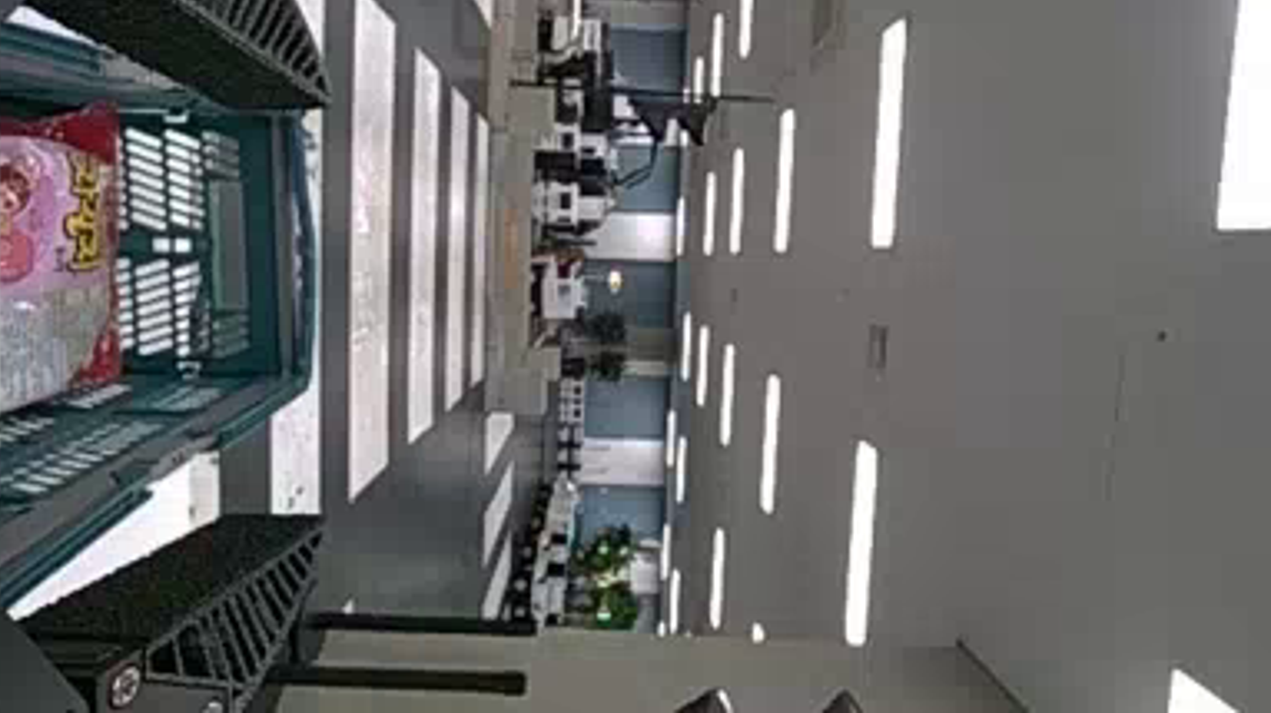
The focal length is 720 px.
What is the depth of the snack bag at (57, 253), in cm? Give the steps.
Real span: about 15.9 cm
Endpoints: (56, 121), (59, 390)
Apparent span = sqrt((59 - 56)^2 + (390 - 121)^2) = 269 px
Depth = focal length * real span / apparent span = 720 * 15.9 / 269 = 42.6 cm
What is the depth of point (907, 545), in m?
3.63
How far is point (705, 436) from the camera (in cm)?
1031.8
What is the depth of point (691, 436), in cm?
1160.6
